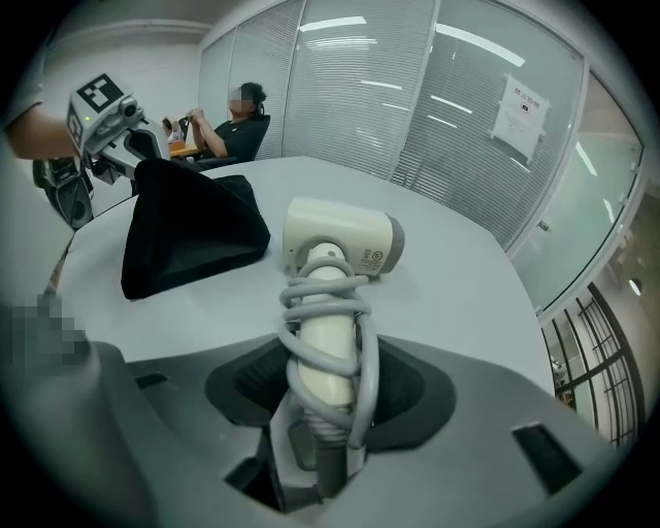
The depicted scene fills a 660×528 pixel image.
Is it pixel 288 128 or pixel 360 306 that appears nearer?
pixel 360 306

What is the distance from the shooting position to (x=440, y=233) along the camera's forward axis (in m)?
0.32

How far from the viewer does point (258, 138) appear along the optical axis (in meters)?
0.77

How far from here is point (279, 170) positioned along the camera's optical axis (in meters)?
0.44

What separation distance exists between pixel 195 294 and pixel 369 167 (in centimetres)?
120.4

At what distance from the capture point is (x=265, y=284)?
14.8 cm

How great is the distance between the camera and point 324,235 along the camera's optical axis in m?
0.12

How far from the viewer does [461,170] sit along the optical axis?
0.72m

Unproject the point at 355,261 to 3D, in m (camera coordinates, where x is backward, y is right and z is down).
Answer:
(-0.132, 0.019, 0.000)

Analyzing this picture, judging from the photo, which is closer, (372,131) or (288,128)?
(372,131)

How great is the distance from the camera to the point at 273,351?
73 millimetres

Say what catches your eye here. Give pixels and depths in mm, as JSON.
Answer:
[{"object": "handle", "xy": [328, 339], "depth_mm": 83}, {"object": "seated person", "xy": [232, 128], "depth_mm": 672}]

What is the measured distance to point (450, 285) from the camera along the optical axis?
0.646 ft

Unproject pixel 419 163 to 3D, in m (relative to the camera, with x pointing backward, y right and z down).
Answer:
(-0.838, 0.557, -0.630)

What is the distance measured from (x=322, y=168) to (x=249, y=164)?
27.0 cm

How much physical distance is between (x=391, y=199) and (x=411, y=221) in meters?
0.12

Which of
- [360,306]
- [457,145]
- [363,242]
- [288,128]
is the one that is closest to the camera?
[360,306]

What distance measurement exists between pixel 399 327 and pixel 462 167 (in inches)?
44.22
